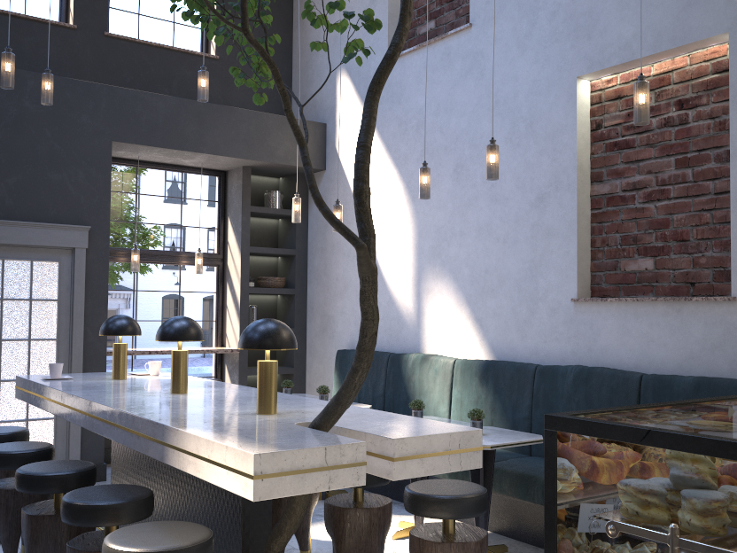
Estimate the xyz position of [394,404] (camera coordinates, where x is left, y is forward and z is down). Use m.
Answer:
(-0.23, 6.90, 1.12)

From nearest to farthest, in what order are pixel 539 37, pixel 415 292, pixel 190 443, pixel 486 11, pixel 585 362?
pixel 190 443 → pixel 585 362 → pixel 539 37 → pixel 486 11 → pixel 415 292

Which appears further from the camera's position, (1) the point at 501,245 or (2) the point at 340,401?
(1) the point at 501,245

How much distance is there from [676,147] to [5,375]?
5.43 m

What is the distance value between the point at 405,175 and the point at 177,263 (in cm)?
262

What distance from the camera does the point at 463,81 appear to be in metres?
6.61

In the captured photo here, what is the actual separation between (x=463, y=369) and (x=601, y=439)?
189 inches

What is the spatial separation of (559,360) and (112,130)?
4.36 meters

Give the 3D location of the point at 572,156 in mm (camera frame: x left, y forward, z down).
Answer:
(-1467, 5619, -862)

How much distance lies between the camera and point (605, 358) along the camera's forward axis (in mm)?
5323

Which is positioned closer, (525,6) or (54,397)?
(54,397)

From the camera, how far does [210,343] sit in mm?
8343

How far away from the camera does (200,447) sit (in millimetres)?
2820

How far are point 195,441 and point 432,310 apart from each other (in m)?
4.16

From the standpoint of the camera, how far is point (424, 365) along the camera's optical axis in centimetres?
663

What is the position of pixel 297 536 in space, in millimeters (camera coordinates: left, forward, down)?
(403, 4453, 1471)

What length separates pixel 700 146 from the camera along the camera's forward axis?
4.96m

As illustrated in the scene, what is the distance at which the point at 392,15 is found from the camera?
7559mm

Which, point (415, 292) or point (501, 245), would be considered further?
point (415, 292)

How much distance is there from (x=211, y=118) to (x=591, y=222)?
152 inches

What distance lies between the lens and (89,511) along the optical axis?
3.12 m

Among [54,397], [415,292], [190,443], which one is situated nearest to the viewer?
[190,443]

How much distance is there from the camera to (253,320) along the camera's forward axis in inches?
326
